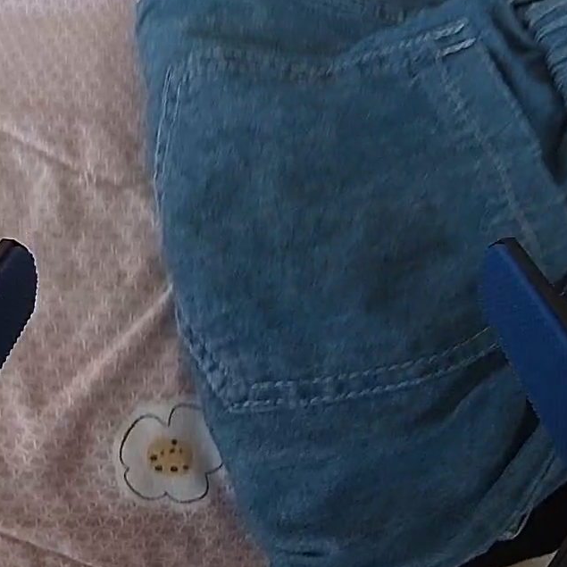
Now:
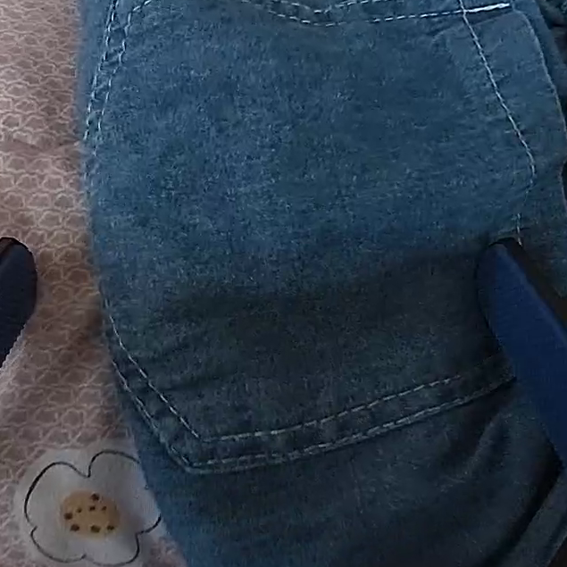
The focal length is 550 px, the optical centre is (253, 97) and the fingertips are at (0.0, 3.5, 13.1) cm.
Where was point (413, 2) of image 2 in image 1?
[395, 54]
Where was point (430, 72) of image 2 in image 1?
[408, 106]
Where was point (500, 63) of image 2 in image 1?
[464, 90]
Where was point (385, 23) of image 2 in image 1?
[372, 74]
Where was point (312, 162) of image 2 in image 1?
[307, 179]
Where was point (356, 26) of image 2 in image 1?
[348, 78]
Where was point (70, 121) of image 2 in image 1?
[144, 164]
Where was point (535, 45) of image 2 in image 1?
[492, 71]
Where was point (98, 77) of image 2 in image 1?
[161, 131]
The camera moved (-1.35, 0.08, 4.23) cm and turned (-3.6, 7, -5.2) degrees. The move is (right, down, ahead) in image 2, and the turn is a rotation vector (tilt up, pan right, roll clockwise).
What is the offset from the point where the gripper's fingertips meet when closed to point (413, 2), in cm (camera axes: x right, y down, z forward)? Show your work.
Match in image 1: (395, 54)
Lens distortion: small
With the camera's turn undone = (395, 54) rotated by (3.6, -7, 5.2) degrees = (331, 30)
Disparity in x = 331 − 413 = -82 px
Pixels from centre = 331 − 253 = 78 px
Depth = (focal length × move right − pixels from centre × move ahead) / disparity = (550 × (-1.35) − 78 × 4.23) / (-82) = (-742.5 − 329.94) / (-82) = -1072.44 / (-82) = 13.1 cm
Right of the camera ≈ 4.0 cm
Down from the camera ≈ -2.3 cm
From the fingertips = (right, down, depth) − fingertips = (4.0, -2.3, 13.1) − (0.0, 3.5, 13.1) = (4.0, -5.8, 0.0) cm
Between the fingers? no
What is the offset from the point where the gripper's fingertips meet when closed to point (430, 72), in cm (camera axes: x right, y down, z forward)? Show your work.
Match in image 1: (408, 106)
Lens distortion: small
With the camera's turn undone = (408, 106) rotated by (3.6, -7, 5.2) degrees = (338, 82)
Disparity in x = 338 − 430 = -92 px
Pixels from centre = 338 − 253 = 85 px
Depth = (focal length × move right − pixels from centre × move ahead) / disparity = (550 × (-1.35) − 85 × 4.23) / (-92) = (-742.5 − 359.55) / (-92) = -1102.05 / (-92) = 12.0 cm
Right of the camera = (x − centre x) × depth / focal length = (430 − 253) × 12.0 / 550 = 3.9 cm
Down from the camera = (y − centre y) × depth / focal length = (72 − 97) × 12.0 / 550 = -0.5 cm
From the fingertips = (right, down, depth) − fingertips = (3.9, -0.5, 12.0) − (0.0, 3.5, 13.1) = (3.9, -4.0, -1.1) cm
Between the fingers? no
